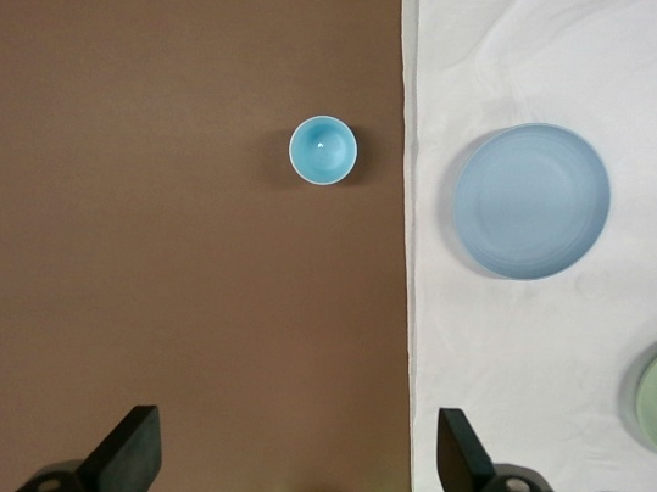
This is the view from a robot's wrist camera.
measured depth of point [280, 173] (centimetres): 62.6
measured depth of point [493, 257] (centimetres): 62.1
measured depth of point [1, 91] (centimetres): 61.8
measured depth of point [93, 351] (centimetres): 68.1
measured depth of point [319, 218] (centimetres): 63.4
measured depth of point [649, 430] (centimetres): 65.3
